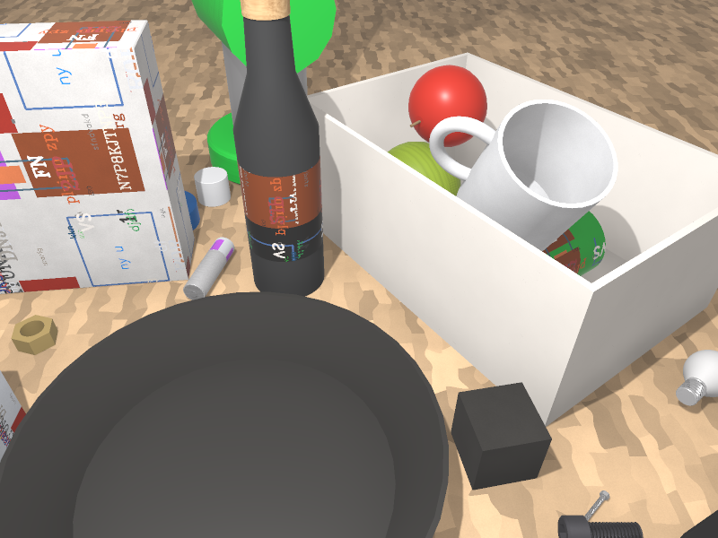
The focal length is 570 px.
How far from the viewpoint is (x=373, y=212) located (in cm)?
45.2

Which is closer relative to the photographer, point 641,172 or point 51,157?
point 51,157

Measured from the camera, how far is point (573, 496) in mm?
340

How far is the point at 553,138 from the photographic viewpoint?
0.40 m

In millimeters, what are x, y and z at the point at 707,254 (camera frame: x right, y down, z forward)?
(235, -10, 388)

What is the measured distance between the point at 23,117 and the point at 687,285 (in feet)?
1.52

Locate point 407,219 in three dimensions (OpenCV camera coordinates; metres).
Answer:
(0.035, -0.036, 0.417)

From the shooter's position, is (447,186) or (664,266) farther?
(447,186)

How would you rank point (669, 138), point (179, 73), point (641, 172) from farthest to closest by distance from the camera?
point (179, 73)
point (641, 172)
point (669, 138)

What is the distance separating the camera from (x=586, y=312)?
310mm

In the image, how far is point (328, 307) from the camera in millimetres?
399

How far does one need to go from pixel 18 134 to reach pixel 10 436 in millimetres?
198

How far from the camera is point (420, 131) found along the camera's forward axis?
0.50 m

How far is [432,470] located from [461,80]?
31.3 centimetres

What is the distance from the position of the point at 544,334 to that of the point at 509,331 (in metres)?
0.03

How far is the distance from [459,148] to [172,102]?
392 millimetres

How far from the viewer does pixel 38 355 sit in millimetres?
420

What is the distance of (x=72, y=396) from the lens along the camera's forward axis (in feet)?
1.15

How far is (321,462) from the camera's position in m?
0.35

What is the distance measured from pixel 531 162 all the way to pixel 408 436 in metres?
0.22

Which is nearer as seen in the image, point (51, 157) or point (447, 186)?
point (51, 157)

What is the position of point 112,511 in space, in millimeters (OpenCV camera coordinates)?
(-140, 138, 326)

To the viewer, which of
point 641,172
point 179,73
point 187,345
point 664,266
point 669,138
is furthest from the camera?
point 179,73
